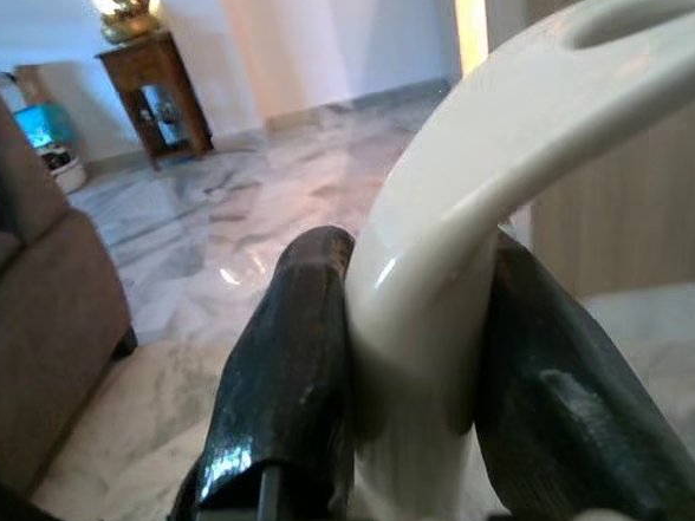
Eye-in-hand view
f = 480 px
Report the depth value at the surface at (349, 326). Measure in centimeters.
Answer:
6.7 centimeters
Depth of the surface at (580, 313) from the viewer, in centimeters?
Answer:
6.6 centimeters
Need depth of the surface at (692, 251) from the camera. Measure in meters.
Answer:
1.021 meters
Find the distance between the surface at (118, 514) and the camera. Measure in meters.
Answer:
0.976 meters
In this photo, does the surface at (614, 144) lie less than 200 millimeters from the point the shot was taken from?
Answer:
Yes
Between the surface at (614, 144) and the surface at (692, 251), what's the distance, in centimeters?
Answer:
117.3 centimeters
